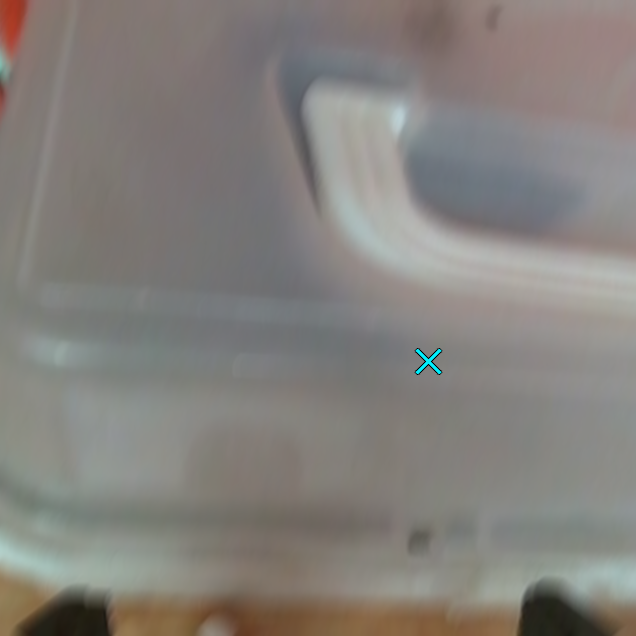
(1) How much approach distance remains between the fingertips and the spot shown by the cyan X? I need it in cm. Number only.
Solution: 4
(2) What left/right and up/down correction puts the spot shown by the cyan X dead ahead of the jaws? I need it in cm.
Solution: right: 2, then up: 2
